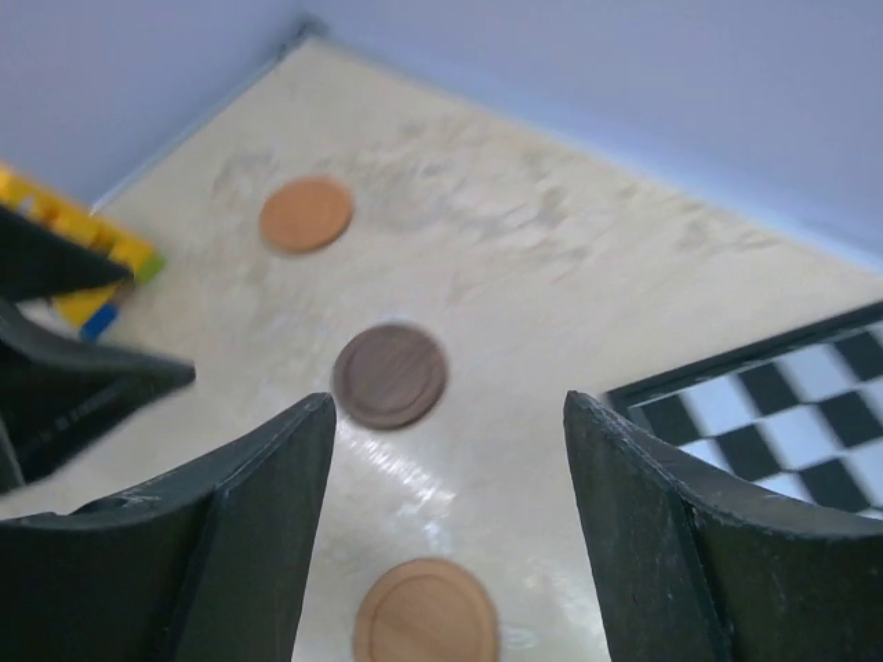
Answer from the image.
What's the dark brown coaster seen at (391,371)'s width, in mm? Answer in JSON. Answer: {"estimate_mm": 88}
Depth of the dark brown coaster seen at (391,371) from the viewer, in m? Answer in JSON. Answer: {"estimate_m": 0.424}
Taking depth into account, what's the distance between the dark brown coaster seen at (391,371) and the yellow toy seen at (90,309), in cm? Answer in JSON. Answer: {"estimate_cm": 27.9}
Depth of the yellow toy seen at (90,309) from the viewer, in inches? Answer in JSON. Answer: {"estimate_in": 18.6}
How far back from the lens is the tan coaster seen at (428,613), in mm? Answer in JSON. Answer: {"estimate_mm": 338}
